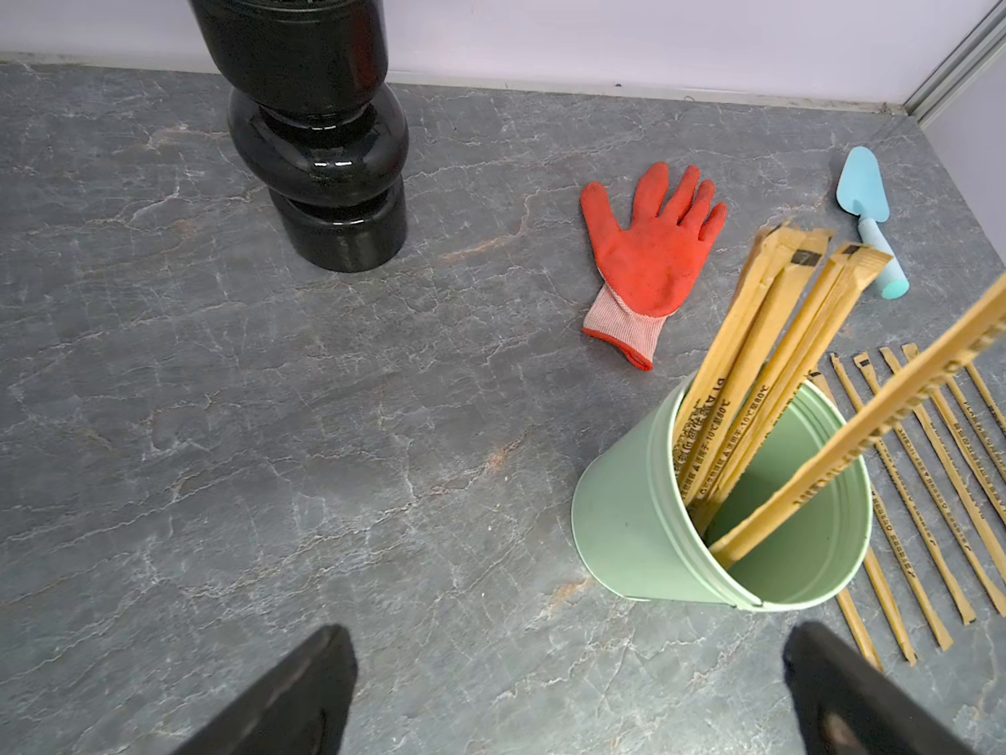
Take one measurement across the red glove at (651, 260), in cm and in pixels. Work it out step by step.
Real size ≈ 11.0 cm
Endpoints: (587, 228), (694, 281)
Size in the image = √((694 − 587)² + (281 − 228)²) = 119 px
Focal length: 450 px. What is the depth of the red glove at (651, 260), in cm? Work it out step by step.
Distance = focal length × real size ÷ size in the image = 450 × 11.0 ÷ 119 = 41.6 cm
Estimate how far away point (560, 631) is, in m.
0.30
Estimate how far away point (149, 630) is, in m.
0.25
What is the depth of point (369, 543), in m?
0.29
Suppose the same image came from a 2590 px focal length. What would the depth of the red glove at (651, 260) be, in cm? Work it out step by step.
Distance = focal length × real size ÷ size in the image = 2590 × 11.0 ÷ 119 = 239.4 cm
